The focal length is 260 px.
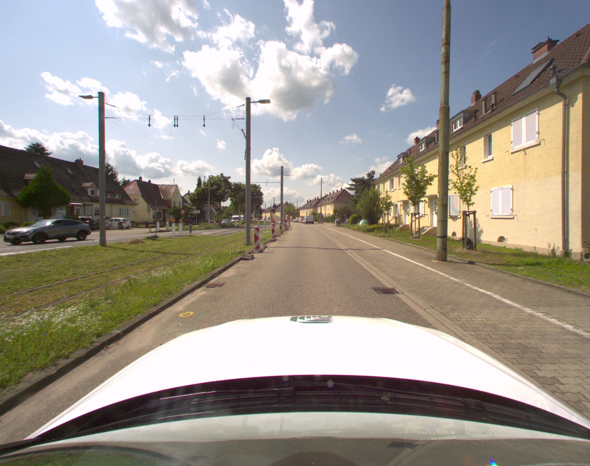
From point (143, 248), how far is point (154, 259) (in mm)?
4719

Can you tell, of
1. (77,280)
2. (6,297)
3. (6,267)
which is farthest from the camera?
(6,267)

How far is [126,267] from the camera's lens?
9365 millimetres

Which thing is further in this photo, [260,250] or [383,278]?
[260,250]

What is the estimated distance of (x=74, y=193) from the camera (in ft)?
118

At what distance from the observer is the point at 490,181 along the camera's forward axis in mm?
12534

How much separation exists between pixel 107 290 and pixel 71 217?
32.8 metres

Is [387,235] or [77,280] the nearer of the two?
[77,280]

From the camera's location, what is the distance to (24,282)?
7.20 m

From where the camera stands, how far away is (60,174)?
36.4m

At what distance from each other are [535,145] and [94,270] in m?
17.0

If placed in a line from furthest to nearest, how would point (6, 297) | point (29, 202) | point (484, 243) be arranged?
point (29, 202) → point (484, 243) → point (6, 297)

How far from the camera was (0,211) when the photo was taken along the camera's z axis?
27.4 metres

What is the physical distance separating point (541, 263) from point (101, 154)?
67.4ft

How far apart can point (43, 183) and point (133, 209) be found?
18485mm

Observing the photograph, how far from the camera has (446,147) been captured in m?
8.27

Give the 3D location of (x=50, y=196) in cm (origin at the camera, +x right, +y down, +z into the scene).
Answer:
(-2579, -390, 2863)

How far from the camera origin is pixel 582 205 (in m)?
8.28

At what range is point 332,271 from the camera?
24.2 feet

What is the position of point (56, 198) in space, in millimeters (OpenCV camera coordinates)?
(-25523, -3699, 29024)

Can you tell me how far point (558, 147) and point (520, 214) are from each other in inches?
118

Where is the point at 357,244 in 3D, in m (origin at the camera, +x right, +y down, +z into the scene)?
(3.47, 0.62, 14.24)

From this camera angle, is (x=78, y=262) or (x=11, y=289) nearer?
(x=11, y=289)
